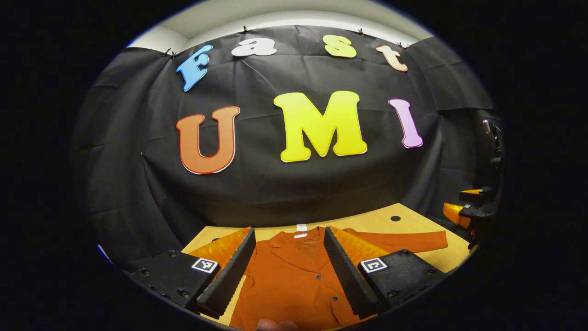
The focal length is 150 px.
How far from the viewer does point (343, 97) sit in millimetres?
516

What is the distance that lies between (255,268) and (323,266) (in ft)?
0.72

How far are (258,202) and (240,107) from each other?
0.45 metres

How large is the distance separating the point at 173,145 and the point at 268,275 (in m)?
0.71

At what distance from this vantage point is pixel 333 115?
1.726 ft

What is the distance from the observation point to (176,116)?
0.50m

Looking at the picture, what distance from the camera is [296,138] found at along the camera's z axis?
0.54 m

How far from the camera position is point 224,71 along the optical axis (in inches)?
19.41

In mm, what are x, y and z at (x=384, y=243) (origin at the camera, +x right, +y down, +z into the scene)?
(333, 308, 387)

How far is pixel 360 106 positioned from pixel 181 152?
81.6 cm

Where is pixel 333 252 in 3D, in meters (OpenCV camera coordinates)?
(0.036, 0.085, 0.108)

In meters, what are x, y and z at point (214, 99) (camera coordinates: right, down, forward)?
(-0.345, -0.345, 0.515)

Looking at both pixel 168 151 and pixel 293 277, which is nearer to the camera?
pixel 293 277

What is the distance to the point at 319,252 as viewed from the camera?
0.43m

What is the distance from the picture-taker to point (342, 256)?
0.08 meters

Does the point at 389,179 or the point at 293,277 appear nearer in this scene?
the point at 293,277

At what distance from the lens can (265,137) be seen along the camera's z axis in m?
0.54

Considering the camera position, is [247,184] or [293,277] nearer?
[293,277]

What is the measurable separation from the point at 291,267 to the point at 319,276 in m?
0.10

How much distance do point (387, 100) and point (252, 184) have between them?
2.494ft

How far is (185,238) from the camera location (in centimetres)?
60.4
